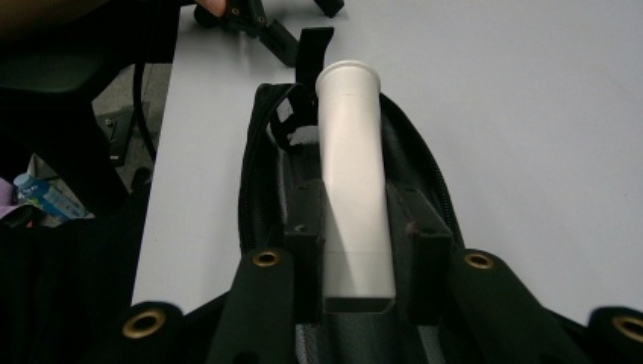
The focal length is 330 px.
Q: Determine the physical width of the white tube seen at (358,285). A rough figure will do. Write numbers in words.
A: two centimetres
